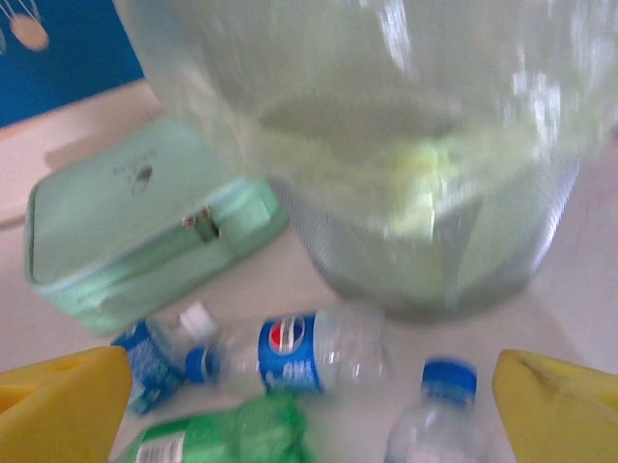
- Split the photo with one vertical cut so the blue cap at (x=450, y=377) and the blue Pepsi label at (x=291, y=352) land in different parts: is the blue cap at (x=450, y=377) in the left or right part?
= right
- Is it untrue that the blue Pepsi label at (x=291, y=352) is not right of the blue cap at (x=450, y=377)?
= no
